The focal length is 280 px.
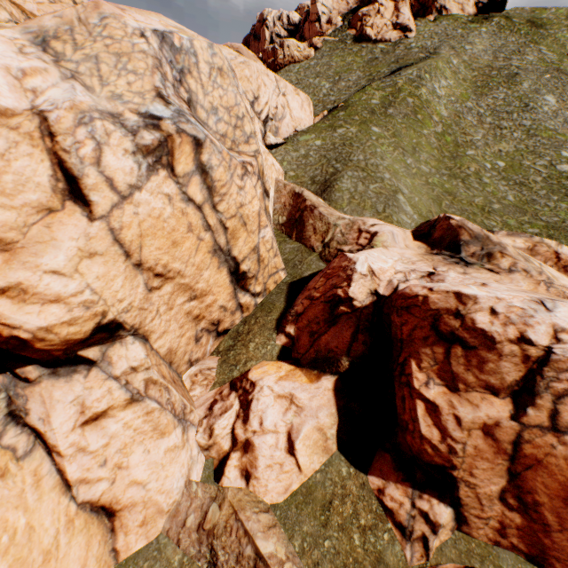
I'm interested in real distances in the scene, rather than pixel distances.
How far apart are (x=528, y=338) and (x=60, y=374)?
17.1 m

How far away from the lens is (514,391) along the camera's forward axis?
1012cm

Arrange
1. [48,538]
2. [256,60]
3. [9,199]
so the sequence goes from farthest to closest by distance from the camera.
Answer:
[256,60] → [48,538] → [9,199]

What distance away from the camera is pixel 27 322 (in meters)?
8.48

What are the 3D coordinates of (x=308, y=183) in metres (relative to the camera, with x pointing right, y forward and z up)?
(2.40, 27.98, 9.93)

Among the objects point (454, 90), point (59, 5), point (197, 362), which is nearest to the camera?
point (197, 362)

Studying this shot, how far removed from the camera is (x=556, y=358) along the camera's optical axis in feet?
32.1

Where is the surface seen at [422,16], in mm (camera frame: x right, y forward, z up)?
(30052, 61844, 58268)

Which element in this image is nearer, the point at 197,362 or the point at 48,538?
the point at 48,538

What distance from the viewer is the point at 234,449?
12.5 meters

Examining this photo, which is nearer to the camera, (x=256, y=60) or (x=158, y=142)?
(x=158, y=142)

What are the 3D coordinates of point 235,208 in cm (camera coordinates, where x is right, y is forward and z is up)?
(-250, 1467, 392)

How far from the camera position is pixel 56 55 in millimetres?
10070

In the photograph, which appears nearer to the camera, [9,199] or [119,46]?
[9,199]

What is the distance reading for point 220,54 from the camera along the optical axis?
47.8ft

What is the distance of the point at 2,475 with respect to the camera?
356 inches

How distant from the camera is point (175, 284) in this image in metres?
12.9

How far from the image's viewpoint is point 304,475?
11922mm

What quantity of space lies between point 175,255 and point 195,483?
941 centimetres

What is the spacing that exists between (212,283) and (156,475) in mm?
8551

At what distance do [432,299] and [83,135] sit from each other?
14.0 metres

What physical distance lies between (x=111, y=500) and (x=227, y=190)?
44.2 feet

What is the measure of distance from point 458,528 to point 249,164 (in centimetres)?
1826
